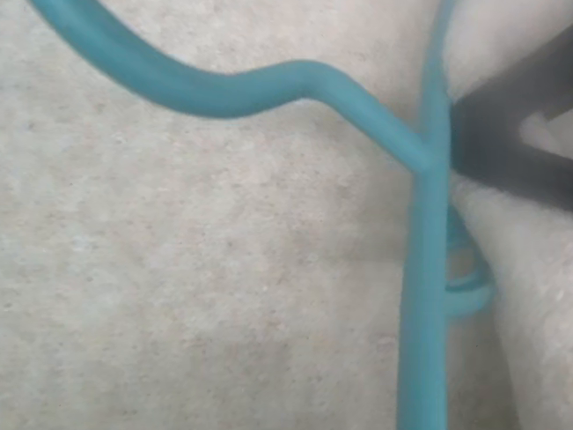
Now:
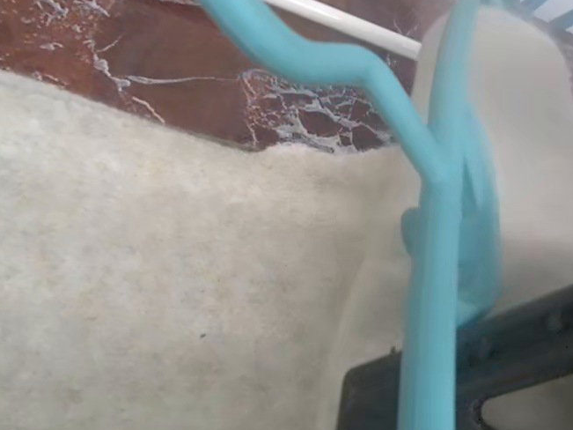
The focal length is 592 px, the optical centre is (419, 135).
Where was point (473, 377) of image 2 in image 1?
moved
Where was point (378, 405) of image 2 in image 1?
moved
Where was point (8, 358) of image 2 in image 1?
[278, 158]
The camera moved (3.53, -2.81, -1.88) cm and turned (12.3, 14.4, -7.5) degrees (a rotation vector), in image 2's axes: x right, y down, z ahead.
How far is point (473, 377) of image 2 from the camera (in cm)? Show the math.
Match in image 1: it moved, so can't triangulate
Depth ~ 11.1 cm
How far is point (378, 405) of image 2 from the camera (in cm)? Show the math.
Match in image 1: it moved, so can't triangulate
Depth ~ 11.6 cm
